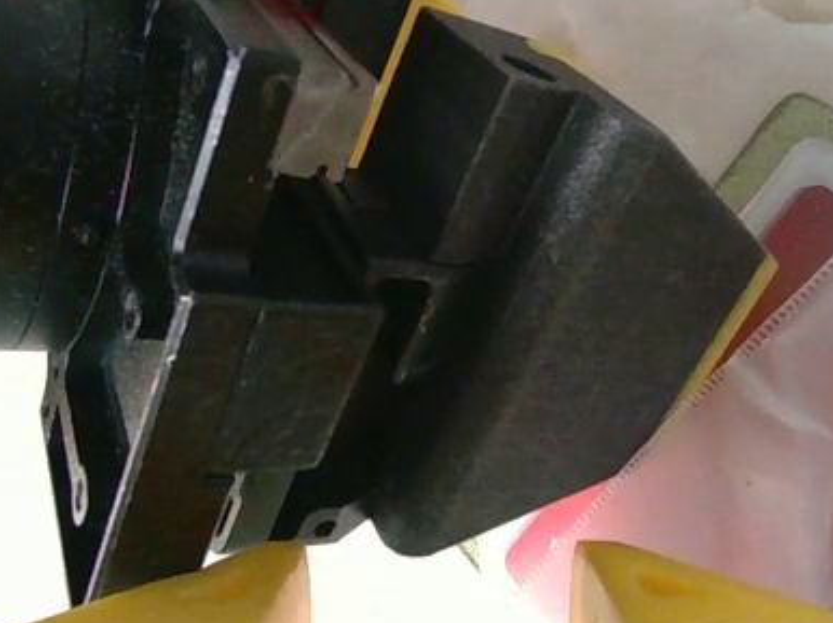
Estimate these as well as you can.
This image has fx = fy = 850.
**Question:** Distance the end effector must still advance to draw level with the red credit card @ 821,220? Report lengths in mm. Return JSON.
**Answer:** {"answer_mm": 63}

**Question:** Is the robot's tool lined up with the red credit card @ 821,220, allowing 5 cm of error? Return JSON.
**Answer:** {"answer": false}

